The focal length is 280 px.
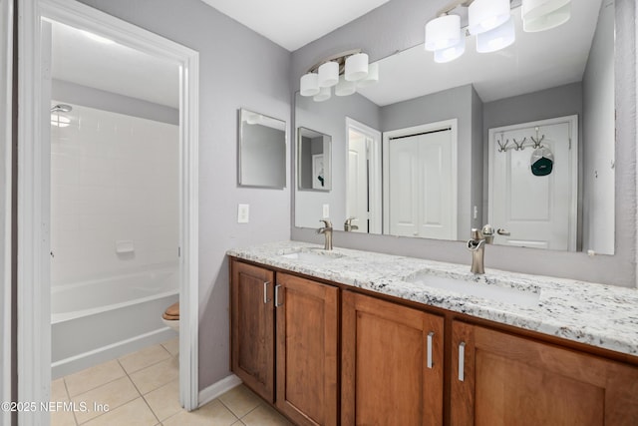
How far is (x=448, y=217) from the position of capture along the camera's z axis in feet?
4.67

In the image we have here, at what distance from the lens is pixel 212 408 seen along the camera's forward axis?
1.61 m

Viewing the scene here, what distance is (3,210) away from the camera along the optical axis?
3.46ft

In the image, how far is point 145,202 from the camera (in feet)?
9.52

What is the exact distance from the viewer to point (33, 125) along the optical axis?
1.11 meters

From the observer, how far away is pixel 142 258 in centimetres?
285

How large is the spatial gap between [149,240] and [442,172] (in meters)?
2.87

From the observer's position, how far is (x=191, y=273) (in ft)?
5.20

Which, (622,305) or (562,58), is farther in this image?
(562,58)

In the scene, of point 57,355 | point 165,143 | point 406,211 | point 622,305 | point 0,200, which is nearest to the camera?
point 622,305

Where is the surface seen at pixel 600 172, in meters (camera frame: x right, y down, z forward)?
(1.09, -0.16, 1.08)

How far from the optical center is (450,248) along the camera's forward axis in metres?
1.42

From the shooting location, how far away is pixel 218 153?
172cm

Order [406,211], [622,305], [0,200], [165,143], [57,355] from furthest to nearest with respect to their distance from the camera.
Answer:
[165,143], [57,355], [406,211], [0,200], [622,305]

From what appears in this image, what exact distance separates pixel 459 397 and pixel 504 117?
3.80 feet

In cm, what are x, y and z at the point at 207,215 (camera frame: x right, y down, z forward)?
(-66, 2, 167)

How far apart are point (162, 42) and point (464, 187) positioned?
1.71m

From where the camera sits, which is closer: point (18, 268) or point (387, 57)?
point (18, 268)

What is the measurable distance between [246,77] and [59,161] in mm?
1926

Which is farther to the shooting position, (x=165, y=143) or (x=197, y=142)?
(x=165, y=143)

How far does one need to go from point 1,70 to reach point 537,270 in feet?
7.43

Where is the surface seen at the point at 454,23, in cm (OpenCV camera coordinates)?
(64, -89, 131)

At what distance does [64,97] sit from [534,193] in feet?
11.6
